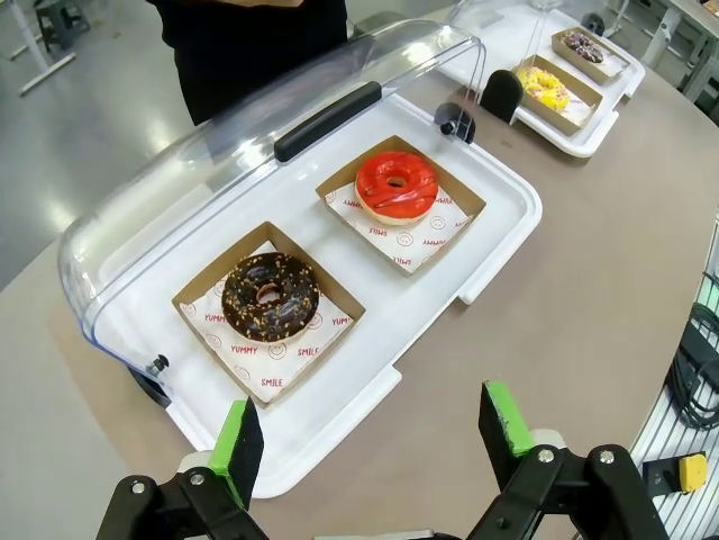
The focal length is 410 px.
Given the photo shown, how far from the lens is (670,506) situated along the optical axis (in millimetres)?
429

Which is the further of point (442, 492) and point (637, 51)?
point (637, 51)

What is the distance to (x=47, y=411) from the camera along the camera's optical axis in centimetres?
34.5

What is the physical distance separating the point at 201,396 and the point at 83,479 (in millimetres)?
176

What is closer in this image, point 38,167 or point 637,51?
point 38,167

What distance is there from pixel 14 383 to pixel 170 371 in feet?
0.79

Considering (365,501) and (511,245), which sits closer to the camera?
(365,501)

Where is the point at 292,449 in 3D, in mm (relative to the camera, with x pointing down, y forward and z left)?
(156, 340, 59)

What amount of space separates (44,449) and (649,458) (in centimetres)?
82.7

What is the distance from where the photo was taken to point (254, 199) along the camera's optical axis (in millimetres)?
458

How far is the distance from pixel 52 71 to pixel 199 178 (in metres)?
3.05

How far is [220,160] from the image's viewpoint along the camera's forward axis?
260mm

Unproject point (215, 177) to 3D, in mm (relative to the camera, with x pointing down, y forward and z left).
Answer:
(-65, 251, 94)

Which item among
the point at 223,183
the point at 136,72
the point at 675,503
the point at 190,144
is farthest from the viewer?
the point at 136,72

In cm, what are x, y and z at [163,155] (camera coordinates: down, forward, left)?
(-9.3, 28.2, 15.1)

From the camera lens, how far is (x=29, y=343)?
37.8 centimetres

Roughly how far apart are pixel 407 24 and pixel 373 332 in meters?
0.32

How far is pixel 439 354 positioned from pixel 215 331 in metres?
0.23

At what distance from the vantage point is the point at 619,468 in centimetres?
8.0

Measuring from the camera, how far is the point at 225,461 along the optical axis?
0.10m

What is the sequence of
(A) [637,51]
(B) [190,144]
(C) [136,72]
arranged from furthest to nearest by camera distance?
(A) [637,51] > (C) [136,72] > (B) [190,144]

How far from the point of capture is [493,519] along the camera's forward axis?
71mm

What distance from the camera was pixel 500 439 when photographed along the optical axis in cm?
10.9
